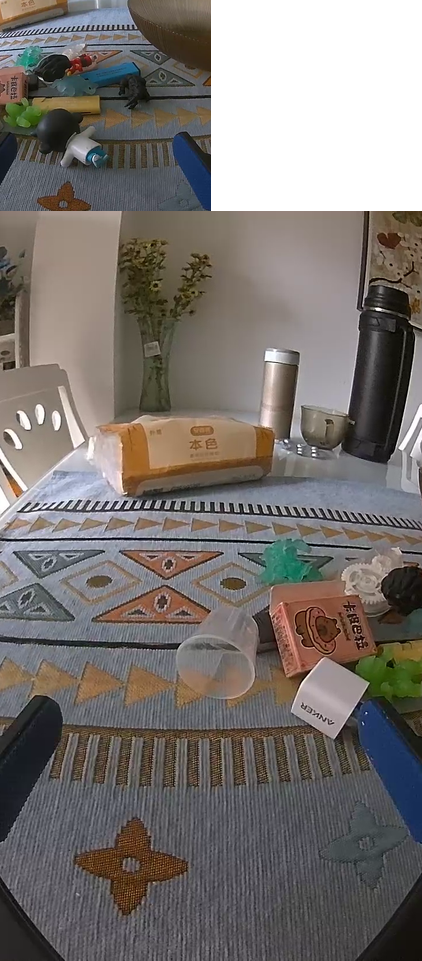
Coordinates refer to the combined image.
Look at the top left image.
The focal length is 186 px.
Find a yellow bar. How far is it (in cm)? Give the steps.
Pixel: (72, 104)
Edges: (32, 105), (100, 105)
Apparent span = 100 - 32 = 68 px
Actual span ≈ 7.5 cm
Depth = focal length · actual span / apparent span = 186 · 7.5 / 68 = 20.5 cm
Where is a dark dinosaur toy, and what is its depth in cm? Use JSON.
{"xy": [134, 91], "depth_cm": 19.3}
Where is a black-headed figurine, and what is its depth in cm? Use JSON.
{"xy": [66, 133], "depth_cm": 15.1}
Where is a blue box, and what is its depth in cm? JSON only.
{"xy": [111, 73], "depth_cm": 23.2}
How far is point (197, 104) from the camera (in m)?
0.19
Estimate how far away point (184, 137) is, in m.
0.09
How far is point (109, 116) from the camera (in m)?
0.19
